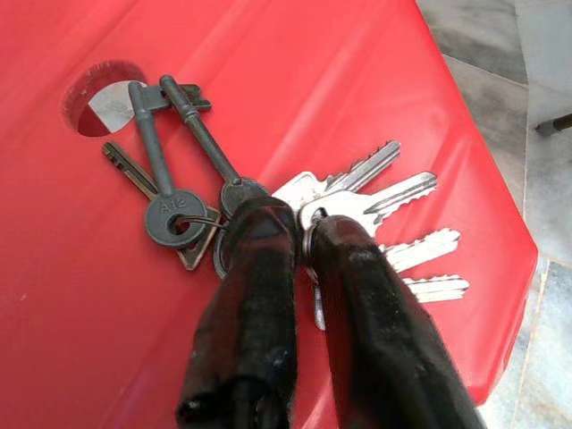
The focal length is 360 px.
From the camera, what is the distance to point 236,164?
11.9 centimetres

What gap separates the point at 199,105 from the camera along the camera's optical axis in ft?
0.40

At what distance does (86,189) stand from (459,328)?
0.12 metres

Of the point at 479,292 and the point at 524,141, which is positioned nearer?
the point at 479,292

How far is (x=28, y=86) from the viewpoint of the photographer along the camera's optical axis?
12.4 cm

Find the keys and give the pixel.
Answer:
(295,209)

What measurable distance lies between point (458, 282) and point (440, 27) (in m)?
0.72

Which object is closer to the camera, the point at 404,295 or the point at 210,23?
the point at 404,295

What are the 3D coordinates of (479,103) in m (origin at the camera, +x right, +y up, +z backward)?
(0.348, 0.188, -0.628)

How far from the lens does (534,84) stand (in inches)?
25.16

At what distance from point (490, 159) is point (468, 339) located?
0.06 meters

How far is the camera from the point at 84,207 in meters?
0.11

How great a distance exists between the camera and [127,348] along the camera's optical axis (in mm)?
100

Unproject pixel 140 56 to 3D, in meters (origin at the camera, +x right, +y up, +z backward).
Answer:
(-0.052, 0.055, -0.129)

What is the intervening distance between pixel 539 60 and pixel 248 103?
758 millimetres

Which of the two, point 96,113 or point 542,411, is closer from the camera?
point 96,113

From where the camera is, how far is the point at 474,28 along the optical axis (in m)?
0.67

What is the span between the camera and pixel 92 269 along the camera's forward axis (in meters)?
0.11
